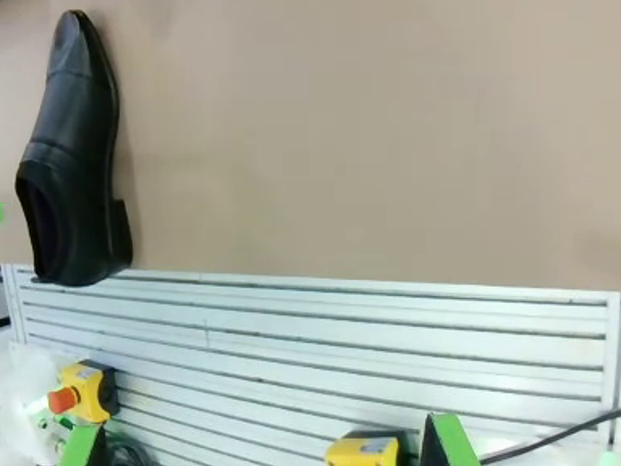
From the lens, the spot at (375, 20) is about 39.8 centimetres away.
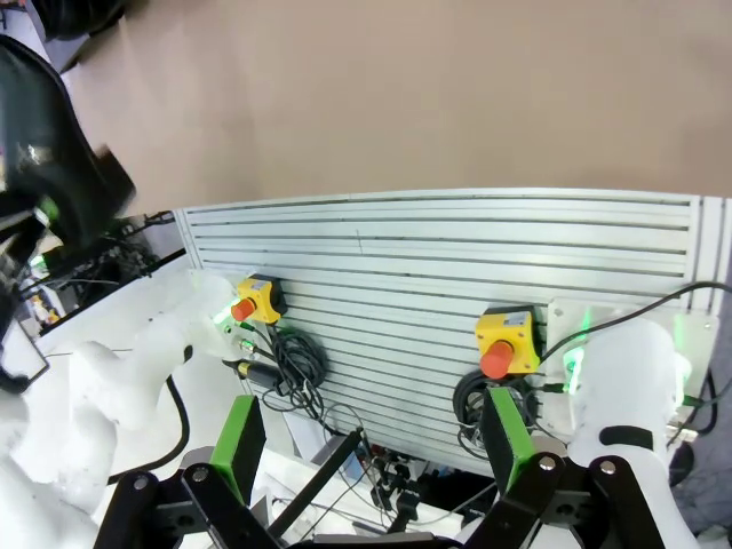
From the lens, the spot at (479, 154) is about 35.4 centimetres away.
